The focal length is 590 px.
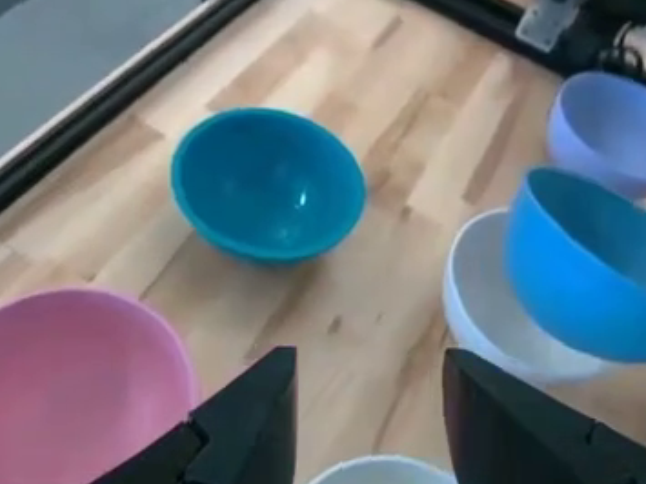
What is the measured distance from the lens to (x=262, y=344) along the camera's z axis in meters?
0.479

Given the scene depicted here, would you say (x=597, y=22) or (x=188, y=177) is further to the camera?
(x=597, y=22)

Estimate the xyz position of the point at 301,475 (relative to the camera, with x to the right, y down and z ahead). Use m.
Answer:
(-0.016, 0.170, 0.420)

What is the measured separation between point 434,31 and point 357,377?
1.779ft

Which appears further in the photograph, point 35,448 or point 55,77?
point 55,77

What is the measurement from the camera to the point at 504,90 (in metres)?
0.770

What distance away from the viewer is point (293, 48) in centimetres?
73.6

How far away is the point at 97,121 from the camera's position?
57.8cm

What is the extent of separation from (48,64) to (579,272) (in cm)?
197.9

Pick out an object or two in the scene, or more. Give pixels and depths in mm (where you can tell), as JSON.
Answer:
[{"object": "pink bowl", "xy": [51, 390], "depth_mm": 399}, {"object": "blue bowl", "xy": [605, 264]}]

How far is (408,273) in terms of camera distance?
0.556m

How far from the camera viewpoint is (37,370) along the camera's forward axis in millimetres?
393

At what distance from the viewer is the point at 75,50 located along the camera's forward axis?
200.3 cm

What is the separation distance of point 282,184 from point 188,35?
0.818ft

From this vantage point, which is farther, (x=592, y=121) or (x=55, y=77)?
(x=55, y=77)

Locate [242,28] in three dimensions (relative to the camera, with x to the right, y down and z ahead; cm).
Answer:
(-9.9, -26.3, 73.9)

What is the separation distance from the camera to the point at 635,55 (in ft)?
2.504

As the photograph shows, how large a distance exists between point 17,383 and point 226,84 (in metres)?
0.402
